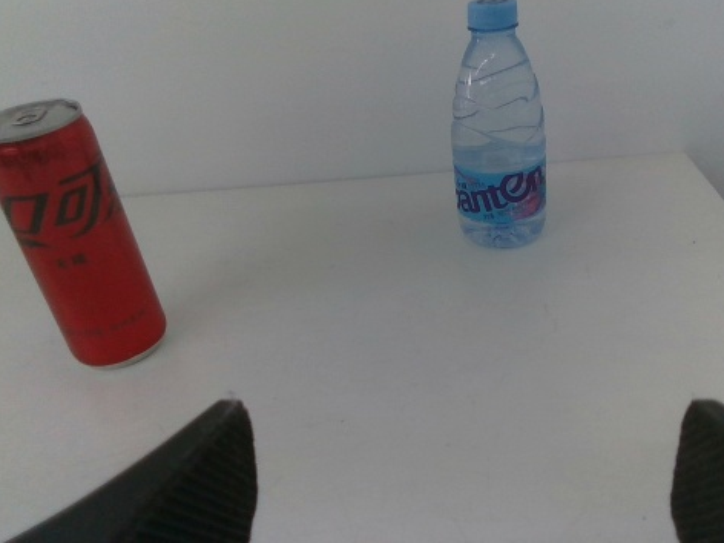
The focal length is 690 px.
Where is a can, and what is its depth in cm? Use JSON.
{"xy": [72, 238], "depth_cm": 36.7}
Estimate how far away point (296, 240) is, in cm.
54.1
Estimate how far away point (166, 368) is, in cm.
41.3
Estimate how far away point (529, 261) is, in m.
0.481
